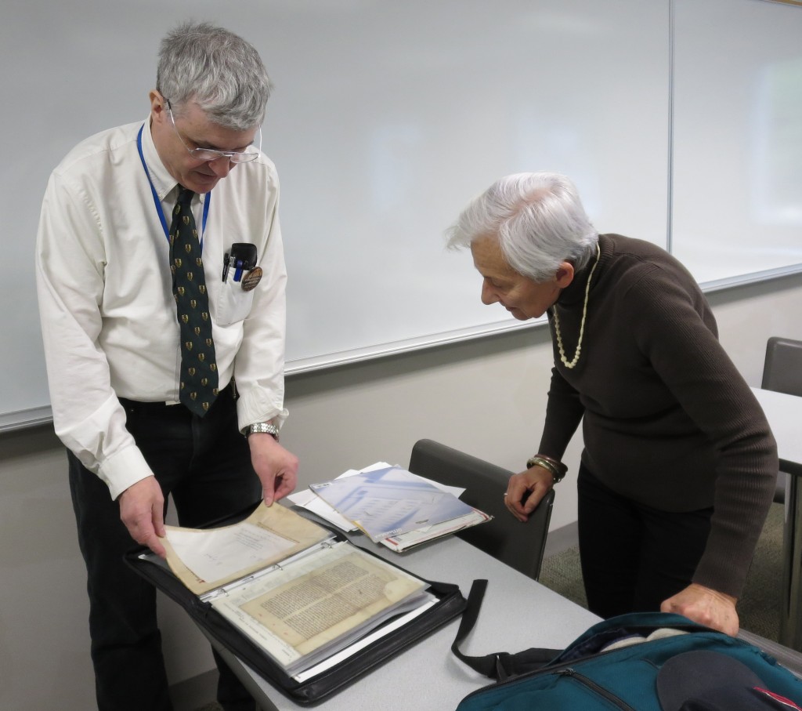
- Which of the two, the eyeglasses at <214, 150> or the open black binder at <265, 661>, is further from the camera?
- the eyeglasses
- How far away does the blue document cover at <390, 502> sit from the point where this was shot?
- approx. 1.88 m
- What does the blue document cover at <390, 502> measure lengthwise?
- approx. 0.29 m
